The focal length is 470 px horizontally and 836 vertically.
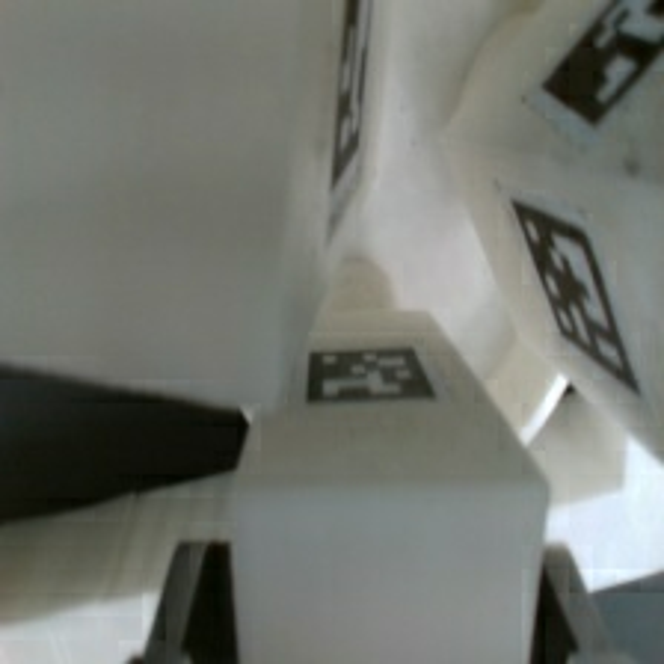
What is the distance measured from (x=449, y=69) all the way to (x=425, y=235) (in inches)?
1.03

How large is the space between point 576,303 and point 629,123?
2.2 cm

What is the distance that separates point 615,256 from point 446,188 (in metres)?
0.061

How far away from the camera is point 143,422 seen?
16.0cm

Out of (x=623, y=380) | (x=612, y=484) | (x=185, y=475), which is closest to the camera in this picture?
(x=623, y=380)

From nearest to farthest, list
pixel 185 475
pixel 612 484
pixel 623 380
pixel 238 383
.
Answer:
1. pixel 238 383
2. pixel 623 380
3. pixel 612 484
4. pixel 185 475

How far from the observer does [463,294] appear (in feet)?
0.457

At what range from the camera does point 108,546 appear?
0.153 meters

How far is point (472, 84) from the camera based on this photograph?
123 millimetres

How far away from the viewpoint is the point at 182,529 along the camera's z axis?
0.150 m

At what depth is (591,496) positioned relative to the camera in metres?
0.128

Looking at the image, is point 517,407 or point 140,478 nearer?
point 517,407

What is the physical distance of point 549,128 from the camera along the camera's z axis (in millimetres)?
89

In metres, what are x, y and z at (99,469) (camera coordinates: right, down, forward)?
(-0.083, 0.028, 0.165)

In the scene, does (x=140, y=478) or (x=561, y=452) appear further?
(x=140, y=478)

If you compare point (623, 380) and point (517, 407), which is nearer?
point (623, 380)

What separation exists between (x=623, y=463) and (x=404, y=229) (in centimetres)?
6.9

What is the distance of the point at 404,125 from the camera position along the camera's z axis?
128 mm

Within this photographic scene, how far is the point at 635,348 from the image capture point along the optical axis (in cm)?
7.5

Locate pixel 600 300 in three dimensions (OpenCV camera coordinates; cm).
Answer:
(4.5, -0.2, 8.1)

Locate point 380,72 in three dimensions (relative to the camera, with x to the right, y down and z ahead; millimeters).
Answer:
(11, -37, 120)
